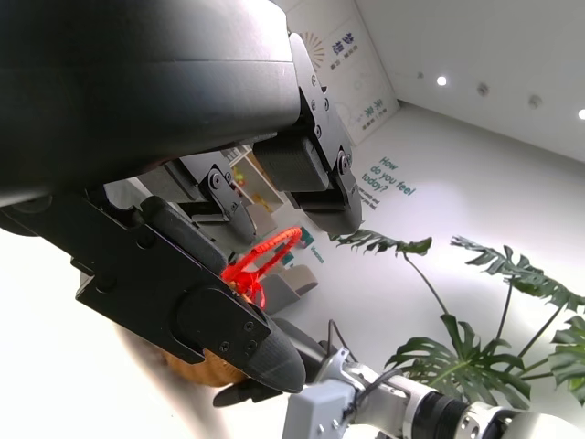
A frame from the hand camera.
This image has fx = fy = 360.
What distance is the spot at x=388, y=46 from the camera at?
About 11.4 feet

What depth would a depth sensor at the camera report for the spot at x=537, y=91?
About 8.0 feet

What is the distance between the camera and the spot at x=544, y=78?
About 7.6 feet

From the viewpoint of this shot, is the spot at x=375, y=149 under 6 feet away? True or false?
False

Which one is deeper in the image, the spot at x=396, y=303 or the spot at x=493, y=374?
The spot at x=396, y=303

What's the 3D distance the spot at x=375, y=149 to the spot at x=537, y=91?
About 5.5 feet

